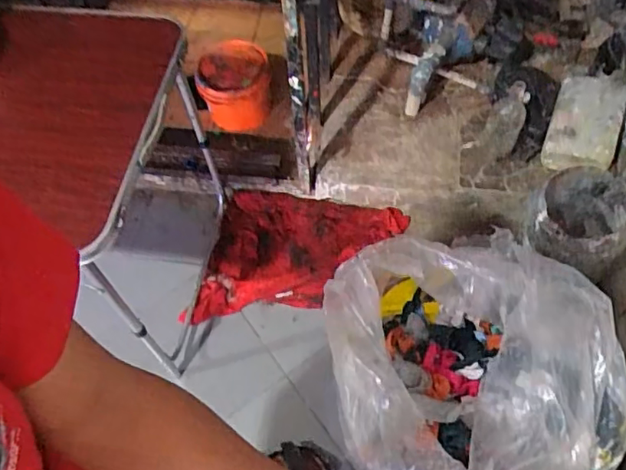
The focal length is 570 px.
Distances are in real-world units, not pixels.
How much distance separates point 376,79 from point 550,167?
59.5 cm

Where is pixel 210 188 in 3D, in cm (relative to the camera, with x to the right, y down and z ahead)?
(-30.9, -13.8, 171.7)

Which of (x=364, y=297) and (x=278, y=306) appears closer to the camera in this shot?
(x=364, y=297)

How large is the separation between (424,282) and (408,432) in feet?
1.044

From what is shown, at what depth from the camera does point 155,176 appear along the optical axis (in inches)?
67.98

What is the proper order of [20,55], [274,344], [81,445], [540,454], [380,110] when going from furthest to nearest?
[380,110] > [274,344] > [20,55] > [540,454] > [81,445]

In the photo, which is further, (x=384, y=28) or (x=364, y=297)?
(x=384, y=28)

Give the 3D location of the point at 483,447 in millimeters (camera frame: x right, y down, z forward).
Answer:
(264, 330, 888)

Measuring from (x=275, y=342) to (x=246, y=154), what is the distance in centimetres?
58.9

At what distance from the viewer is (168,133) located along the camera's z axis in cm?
187.9

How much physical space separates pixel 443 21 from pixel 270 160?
0.662m

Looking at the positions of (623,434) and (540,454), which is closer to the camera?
(540,454)

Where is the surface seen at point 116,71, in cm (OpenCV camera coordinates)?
(-39.3, -32.5, 113.6)

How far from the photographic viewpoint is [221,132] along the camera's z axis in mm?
1771

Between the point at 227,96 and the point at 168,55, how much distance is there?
0.503 metres

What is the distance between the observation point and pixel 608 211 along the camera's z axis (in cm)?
154.6

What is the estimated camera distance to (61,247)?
391 mm

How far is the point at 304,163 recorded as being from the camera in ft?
5.025

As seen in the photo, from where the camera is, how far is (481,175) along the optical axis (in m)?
1.757

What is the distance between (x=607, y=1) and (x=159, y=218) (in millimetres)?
1300

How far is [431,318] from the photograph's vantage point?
127.3cm

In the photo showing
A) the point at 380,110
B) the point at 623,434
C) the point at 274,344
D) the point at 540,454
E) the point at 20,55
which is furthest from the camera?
the point at 380,110

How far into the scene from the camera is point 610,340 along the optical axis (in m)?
1.015
